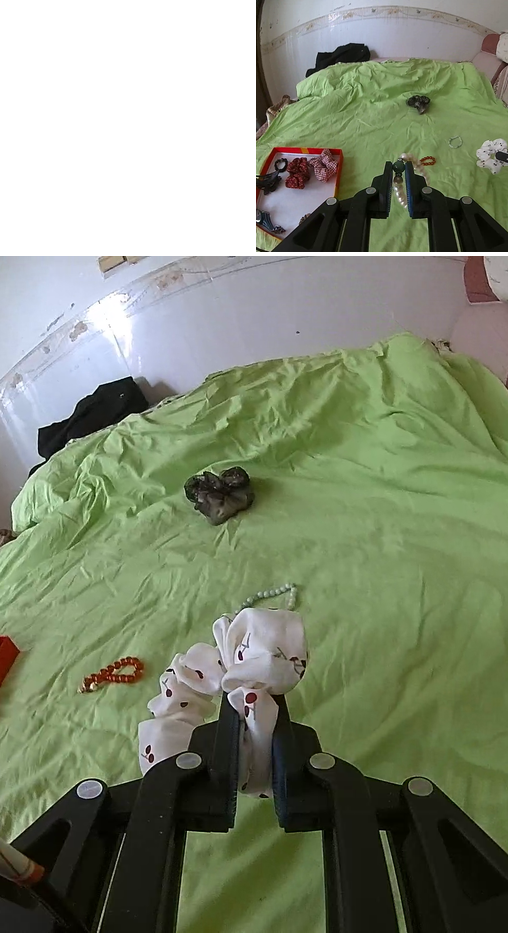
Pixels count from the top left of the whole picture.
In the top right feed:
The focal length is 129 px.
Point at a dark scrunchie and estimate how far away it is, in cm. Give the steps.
Location: (419, 101)
Edges: (411, 96), (427, 108)
Span in pixels = √((427 - 411)² + (108 - 96)²) = 20 px
Physical span ≈ 8.1 cm
Depth = focal length · physical span / span in pixels = 129 · 8.1 / 20 = 52.2 cm
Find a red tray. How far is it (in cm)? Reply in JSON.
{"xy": [338, 172], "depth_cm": 26.6}
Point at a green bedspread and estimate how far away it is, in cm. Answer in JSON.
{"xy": [379, 126], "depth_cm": 44.9}
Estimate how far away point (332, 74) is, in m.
0.550
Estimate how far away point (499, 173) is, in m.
0.281
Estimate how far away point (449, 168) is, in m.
0.316
